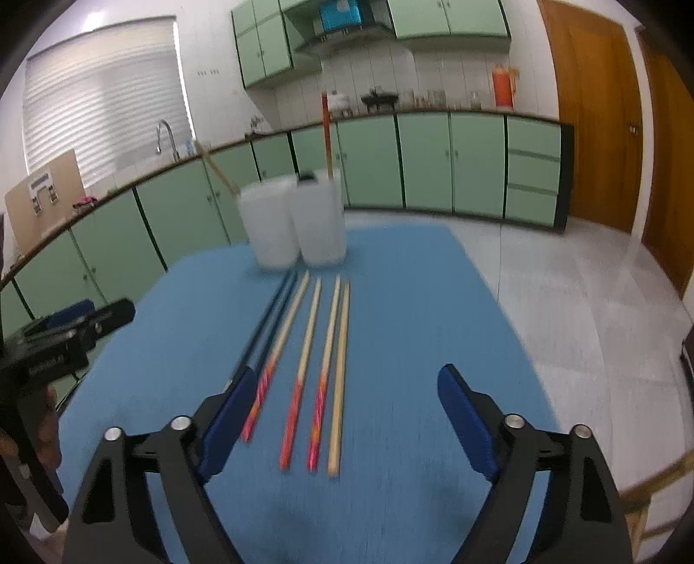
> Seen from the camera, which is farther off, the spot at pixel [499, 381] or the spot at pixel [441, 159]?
The spot at pixel [441, 159] sits farther back.
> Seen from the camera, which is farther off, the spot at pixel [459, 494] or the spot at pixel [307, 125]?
The spot at pixel [307, 125] sits farther back.
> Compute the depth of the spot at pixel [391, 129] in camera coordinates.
I'd say 1.6 m.
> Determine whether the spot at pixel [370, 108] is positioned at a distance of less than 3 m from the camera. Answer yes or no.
yes
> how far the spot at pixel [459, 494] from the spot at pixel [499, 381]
Around 0.1 m.
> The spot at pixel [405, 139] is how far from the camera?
It's roughly 1.6 m from the lens.
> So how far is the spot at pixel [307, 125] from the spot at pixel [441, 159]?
It's about 1.1 m.
